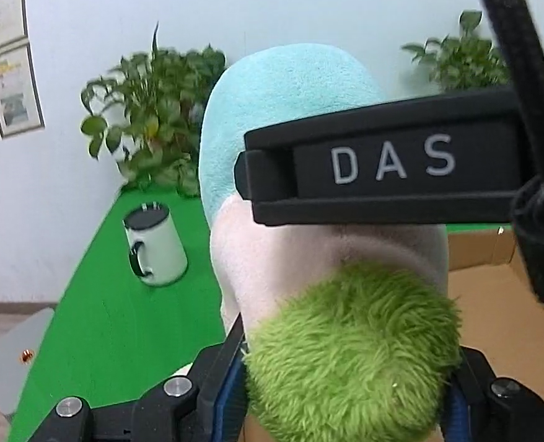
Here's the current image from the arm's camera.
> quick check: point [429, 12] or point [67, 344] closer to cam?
Point [67, 344]
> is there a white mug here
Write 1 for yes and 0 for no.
1
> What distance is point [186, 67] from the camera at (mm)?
972 millimetres
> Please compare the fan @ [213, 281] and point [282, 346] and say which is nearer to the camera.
I can't find the fan in this picture.
